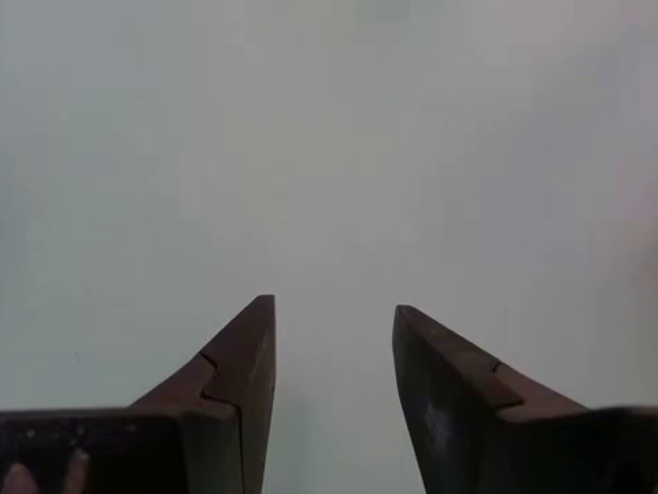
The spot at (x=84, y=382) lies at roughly 13.5 centimetres from the camera.
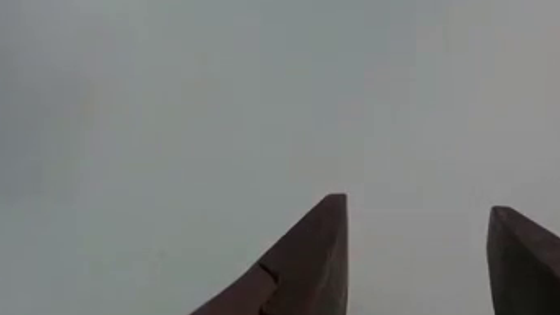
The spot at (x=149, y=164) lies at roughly 17.2 centimetres from the camera.
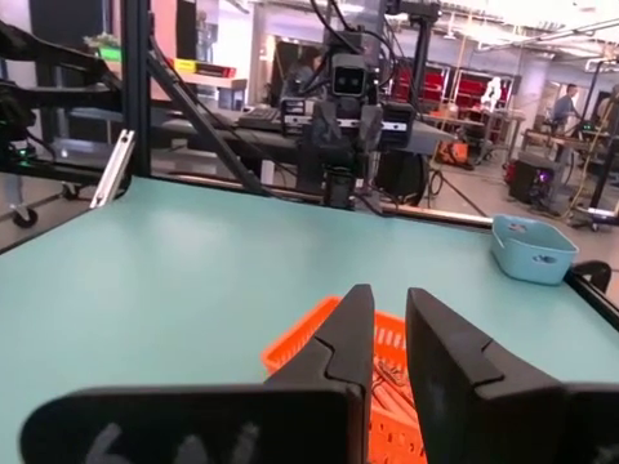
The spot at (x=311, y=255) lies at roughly 55.1 centimetres from the camera.
